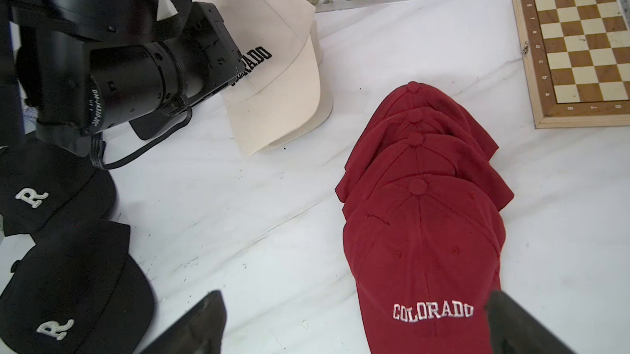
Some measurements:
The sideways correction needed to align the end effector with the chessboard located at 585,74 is 12.0 inches to the right.
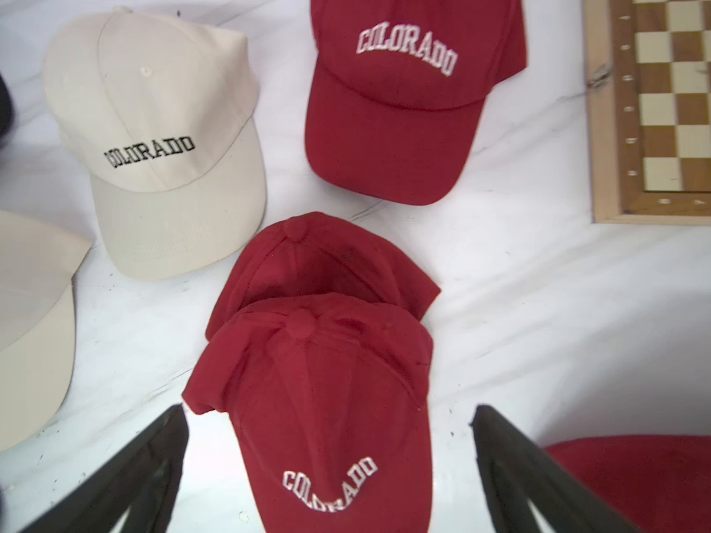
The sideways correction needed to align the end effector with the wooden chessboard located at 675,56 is 11.3 inches to the right.
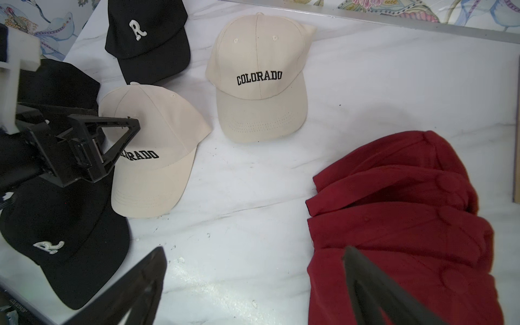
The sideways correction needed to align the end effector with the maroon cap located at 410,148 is 7.3 inches to the right.
